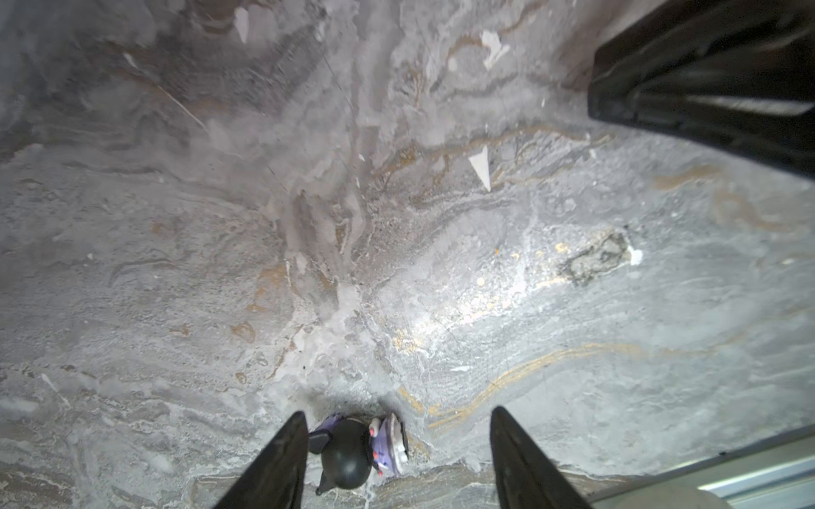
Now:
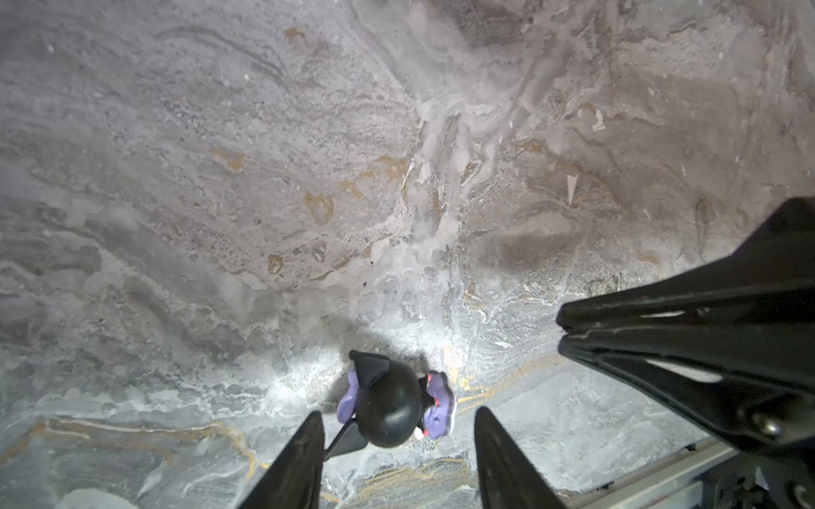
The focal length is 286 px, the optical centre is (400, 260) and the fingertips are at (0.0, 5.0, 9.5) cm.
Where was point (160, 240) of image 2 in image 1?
[182, 388]
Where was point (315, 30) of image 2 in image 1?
[165, 215]
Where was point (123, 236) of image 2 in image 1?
[167, 392]
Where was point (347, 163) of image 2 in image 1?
[242, 292]
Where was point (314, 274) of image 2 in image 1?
[267, 374]
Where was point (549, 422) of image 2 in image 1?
[561, 420]
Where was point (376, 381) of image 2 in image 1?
[324, 448]
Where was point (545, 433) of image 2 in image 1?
[559, 431]
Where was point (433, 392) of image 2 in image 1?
[375, 445]
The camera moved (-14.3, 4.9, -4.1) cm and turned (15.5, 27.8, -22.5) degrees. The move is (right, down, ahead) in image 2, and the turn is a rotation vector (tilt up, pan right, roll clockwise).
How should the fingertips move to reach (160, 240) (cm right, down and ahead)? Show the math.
In image 1: (182, 388)
Lens distortion: small
Corrected for the turn = (182, 388) rotated by (-15.5, -27.8, 22.5) degrees = (-506, 428)
Parallax in x = -506 − 160 = -666 px
Pixels from centre = -506 − 400 = -906 px
Depth = (focal length × move right − pixels from centre × move ahead) ÷ parallax = (286 × (-14.3) − (-906) × (-4.1)) ÷ (-666) = (-4089.8 − 3714.6) ÷ (-666) = -7804.4 ÷ (-666) = 11.7 cm
Right of the camera = (x − centre x) × depth ÷ focal length = (160 − 400) × 11.7 ÷ 286 = -9.8 cm
Down from the camera = (y − centre y) × depth ÷ focal length = (240 − 260) × 11.7 ÷ 286 = -0.8 cm
From the fingertips = (right, down, depth) − fingertips = (-9.8, -0.8, 11.7) − (0.0, 5.0, 9.5) = (-9.8, -5.8, 2.2) cm
Between the fingers? no
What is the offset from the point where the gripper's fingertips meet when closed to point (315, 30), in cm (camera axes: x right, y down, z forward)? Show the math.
In image 1: (165, 215)
Lens distortion: small
Corrected for the turn = (165, 215) rotated by (-15.5, -27.8, 22.5) degrees = (-154, 96)
Parallax in x = -154 − 315 = -469 px
Pixels from centre = -154 − 400 = -554 px
Depth = (focal length × move right − pixels from centre × move ahead) ÷ parallax = (286 × (-14.3) − (-554) × (-4.1)) ÷ (-469) = (-4089.8 − 2271.4) ÷ (-469) = -6361.2 ÷ (-469) = 13.6 cm
Right of the camera ≈ -4.0 cm
Down from the camera ≈ -10.3 cm
From the fingertips = (right, down, depth) − fingertips = (-4.0, -10.3, 13.6) − (0.0, 5.0, 9.5) = (-4.0, -15.3, 4.1) cm
Between the fingers? no
